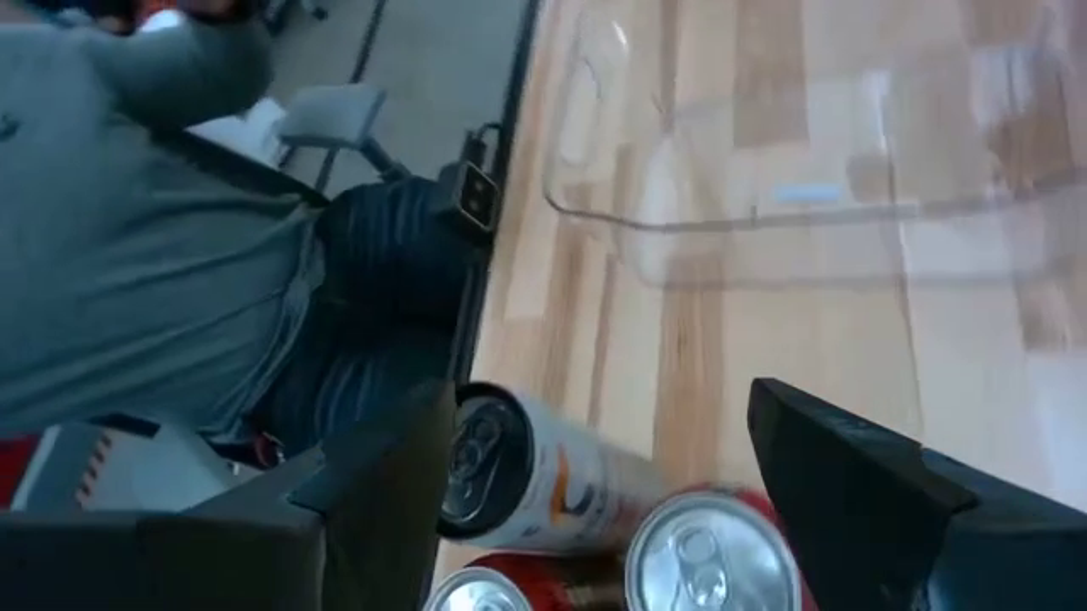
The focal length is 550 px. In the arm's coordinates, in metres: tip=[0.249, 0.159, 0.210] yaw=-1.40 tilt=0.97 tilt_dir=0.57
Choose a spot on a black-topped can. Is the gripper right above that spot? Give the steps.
Black-topped can: at (552, 493)
Going straight down, the gripper lands at: (726, 486)
Offset right in the image ~ -0.054 m
Offset up in the image ~ -0.001 m
Image right, in the arm's axes = (cos(yaw), sin(yaw)) = (cos(-1.40), sin(-1.40)) = (0.170, -0.985)
Image up, in the arm's axes = (-sin(yaw), cos(yaw)) = (0.985, 0.170)
Move = offset right * image right + offset up * image up = -0.054 * (0.170, -0.985) + (-0.001) * (0.985, 0.170) = (-0.010, 0.053) m
Target = tip + move = (0.249, 0.159) + (-0.010, 0.053) = (0.239, 0.212) m
Length of the move = sqrt((-0.010)**2 + 0.053**2) = 0.054 m
Lined up (within 0.02 m)? 0.054 >= 0.02, so no
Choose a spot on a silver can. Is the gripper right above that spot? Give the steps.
Silver can: at (710, 560)
Going straight down, the gripper lands at: (726, 486)
Offset right in the image ~ -0.007 m
Offset up in the image ~ -0.022 m
Image right, in the arm's axes = (cos(yaw), sin(yaw)) = (cos(-1.40), sin(-1.40)) = (0.170, -0.985)
Image up, in the arm's axes = (-sin(yaw), cos(yaw)) = (0.985, 0.170)
Move = offset right * image right + offset up * image up = -0.007 * (0.170, -0.985) + (-0.022) * (0.985, 0.170) = (-0.023, 0.003) m
Target = tip + move = (0.249, 0.159) + (-0.023, 0.003) = (0.226, 0.162) m
Length of the move = sqrt((-0.023)**2 + 0.003**2) = 0.023 m
Lined up (within 0.02 m)? 0.023 >= 0.02, so no
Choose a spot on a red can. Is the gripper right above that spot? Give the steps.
Red can: at (512, 582)
Going straight down, the gripper lands at: (726, 486)
Offset right in the image ~ -0.080 m
Offset up in the image ~ -0.028 m
Image right, in the arm's axes = (cos(yaw), sin(yaw)) = (cos(-1.40), sin(-1.40)) = (0.170, -0.985)
Image up, in the arm's axes = (-sin(yaw), cos(yaw)) = (0.985, 0.170)
Move = offset right * image right + offset up * image up = -0.080 * (0.170, -0.985) + (-0.028) * (0.985, 0.170) = (-0.041, 0.074) m
Target = tip + move = (0.249, 0.159) + (-0.041, 0.074) = (0.208, 0.233) m
Length of the move = sqrt((-0.041)**2 + 0.074**2) = 0.085 m
Lined up (within 0.02 m)? 0.085 >= 0.02, so no
